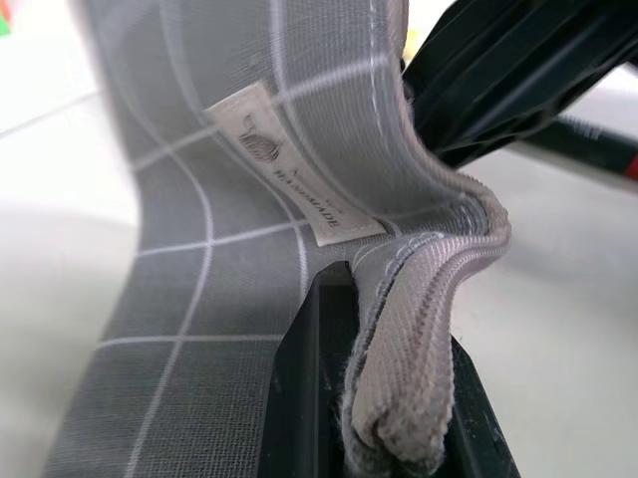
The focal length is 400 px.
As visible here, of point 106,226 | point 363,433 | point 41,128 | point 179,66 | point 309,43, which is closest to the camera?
point 363,433

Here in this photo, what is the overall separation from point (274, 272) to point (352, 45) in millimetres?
65

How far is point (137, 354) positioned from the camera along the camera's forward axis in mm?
106

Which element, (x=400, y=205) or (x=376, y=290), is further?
(x=400, y=205)

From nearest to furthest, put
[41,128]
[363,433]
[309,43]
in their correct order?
[363,433]
[309,43]
[41,128]

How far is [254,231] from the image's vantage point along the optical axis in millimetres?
124

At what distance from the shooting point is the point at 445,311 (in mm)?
60

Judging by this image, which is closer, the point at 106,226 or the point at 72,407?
the point at 72,407

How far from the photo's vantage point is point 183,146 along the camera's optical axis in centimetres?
12.2

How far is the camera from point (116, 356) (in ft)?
0.353

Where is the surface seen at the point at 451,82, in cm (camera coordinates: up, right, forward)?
(3.2, 2.6, 7.8)

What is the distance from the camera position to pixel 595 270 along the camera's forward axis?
167 millimetres

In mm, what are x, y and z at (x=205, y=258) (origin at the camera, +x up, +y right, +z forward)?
(-6, -36, 126)

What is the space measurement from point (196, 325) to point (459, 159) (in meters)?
0.080

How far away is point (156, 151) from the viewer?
13.3 centimetres

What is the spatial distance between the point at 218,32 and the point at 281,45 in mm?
17

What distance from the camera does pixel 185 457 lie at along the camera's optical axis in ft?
0.270

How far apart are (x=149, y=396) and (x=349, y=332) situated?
6.1 cm

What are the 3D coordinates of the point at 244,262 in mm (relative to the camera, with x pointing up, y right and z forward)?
(-7, -23, 121)

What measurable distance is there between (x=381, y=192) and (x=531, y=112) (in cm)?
3.4

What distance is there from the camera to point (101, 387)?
100 millimetres

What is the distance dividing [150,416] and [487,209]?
8.8 cm
